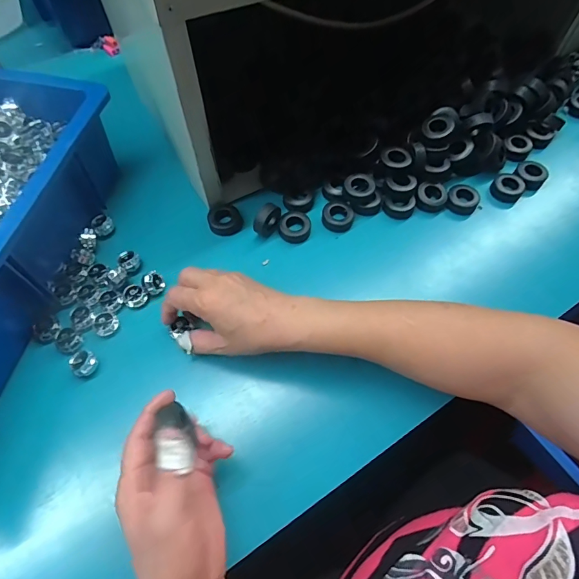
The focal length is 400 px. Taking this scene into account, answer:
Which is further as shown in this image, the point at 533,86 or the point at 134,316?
the point at 533,86

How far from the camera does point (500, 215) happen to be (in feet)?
1.689

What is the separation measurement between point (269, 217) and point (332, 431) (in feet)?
0.808

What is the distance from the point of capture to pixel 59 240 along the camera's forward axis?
43.2cm

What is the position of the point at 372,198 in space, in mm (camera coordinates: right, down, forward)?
(106, -116, 514)

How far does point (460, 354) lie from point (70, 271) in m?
0.406

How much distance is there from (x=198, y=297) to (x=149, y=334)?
0.096 metres

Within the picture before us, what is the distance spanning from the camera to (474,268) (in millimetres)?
478

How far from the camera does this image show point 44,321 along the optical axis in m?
0.415

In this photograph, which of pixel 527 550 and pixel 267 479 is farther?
pixel 267 479

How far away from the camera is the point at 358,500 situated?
539 mm

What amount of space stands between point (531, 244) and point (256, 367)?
37.1cm

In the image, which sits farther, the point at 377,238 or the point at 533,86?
the point at 533,86

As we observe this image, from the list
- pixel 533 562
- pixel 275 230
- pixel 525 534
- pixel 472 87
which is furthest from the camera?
pixel 472 87

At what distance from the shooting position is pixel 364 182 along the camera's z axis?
500 millimetres

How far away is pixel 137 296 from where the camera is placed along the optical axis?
43.3cm

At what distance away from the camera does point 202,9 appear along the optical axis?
0.320m

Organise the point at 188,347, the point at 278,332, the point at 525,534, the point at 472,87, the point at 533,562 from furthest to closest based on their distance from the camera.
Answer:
the point at 472,87 → the point at 188,347 → the point at 278,332 → the point at 525,534 → the point at 533,562

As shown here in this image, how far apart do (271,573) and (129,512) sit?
0.365 metres

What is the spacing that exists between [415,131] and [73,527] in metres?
0.567

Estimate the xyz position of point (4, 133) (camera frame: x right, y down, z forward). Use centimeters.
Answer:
(-31.5, -17.2, 44.4)

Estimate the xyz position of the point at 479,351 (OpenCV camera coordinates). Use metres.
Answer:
(0.145, 0.047, 0.306)

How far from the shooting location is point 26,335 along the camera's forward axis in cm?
40.5
